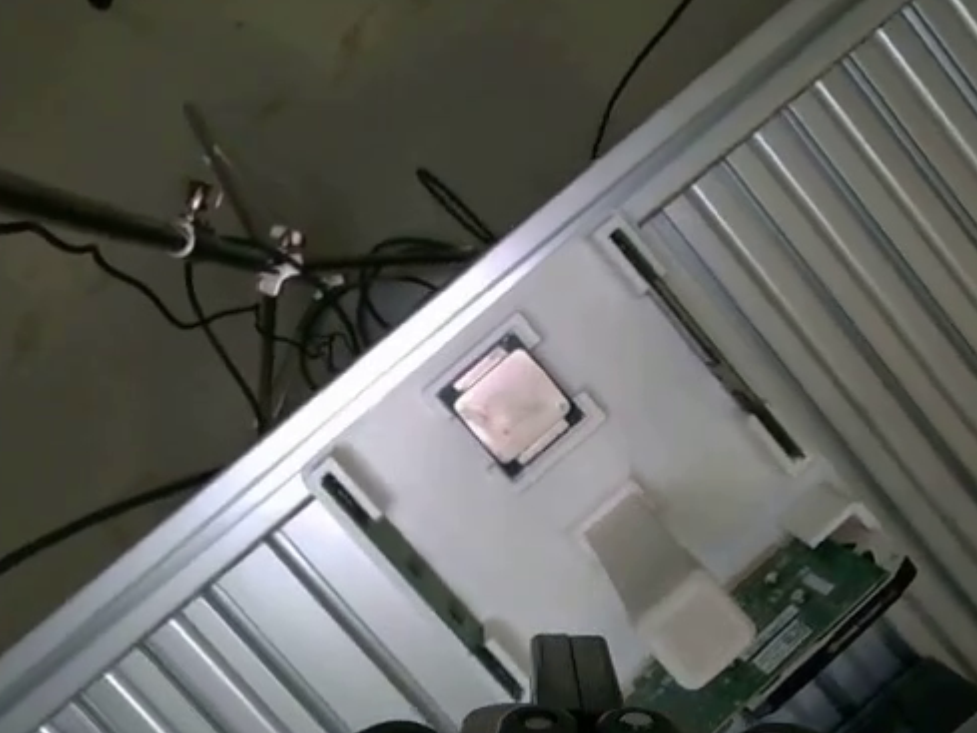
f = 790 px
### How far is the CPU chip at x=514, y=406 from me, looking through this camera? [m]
Roughly 0.358 m from the viewpoint.

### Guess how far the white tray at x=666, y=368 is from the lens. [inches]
It's 14.8 in away.

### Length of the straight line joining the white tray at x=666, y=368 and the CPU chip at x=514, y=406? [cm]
Around 7.7 cm.

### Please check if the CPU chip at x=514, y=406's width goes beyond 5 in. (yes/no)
No.

